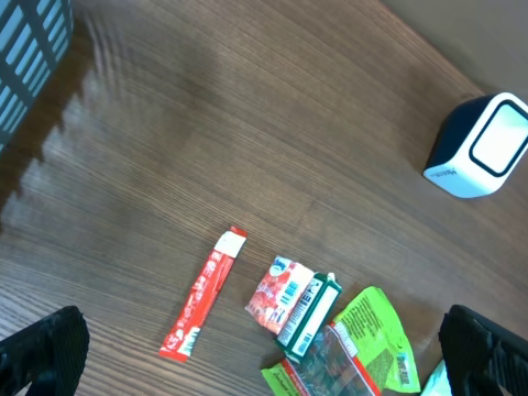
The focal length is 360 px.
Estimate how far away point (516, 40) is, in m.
0.439
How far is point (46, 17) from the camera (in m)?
0.234
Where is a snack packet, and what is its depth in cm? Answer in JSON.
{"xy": [359, 358], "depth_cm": 43.3}
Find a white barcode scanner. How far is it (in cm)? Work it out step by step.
Pixel: (488, 131)
Edge pixels: (456, 107), (514, 166)
Span in the image = √((514 - 456)² + (166 - 107)²) = 83 px
Actual span ≈ 10.6 cm
Distance from the camera = focal length · actual span / span in the image = 360 · 10.6 / 83 = 46.0 cm
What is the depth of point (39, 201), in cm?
33.8
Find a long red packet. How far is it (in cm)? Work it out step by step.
Pixel: (178, 344)
Edge pixels: (172, 357), (237, 227)
Span in the image = √((237 - 172)² + (357 - 227)²) = 145 px
Actual span ≈ 15.2 cm
Distance from the camera = focal length · actual span / span in the image = 360 · 15.2 / 145 = 37.7 cm
